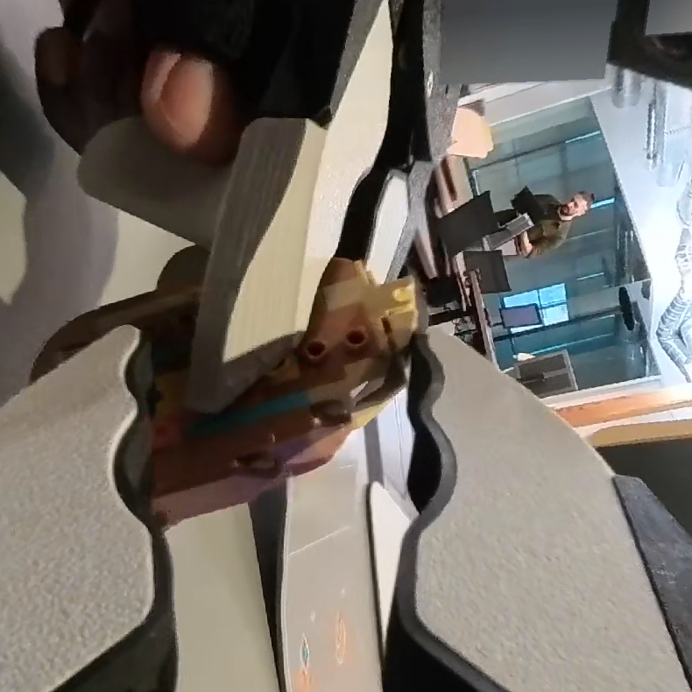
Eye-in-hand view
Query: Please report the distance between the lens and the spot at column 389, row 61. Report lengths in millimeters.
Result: The distance between the lens and the spot at column 389, row 61 is 165 mm.
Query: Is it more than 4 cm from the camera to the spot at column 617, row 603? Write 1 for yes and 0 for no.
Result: 1
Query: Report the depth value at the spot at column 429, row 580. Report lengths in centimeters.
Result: The camera sees the spot at column 429, row 580 at a depth of 7.8 cm.
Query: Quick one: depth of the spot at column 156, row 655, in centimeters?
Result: Looking through the camera, the spot at column 156, row 655 is about 7.1 cm away.
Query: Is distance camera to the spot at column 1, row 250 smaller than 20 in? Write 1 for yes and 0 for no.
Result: 1
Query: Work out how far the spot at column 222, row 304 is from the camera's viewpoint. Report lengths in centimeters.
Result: From the viewpoint of this photo, the spot at column 222, row 304 is 12.8 cm away.
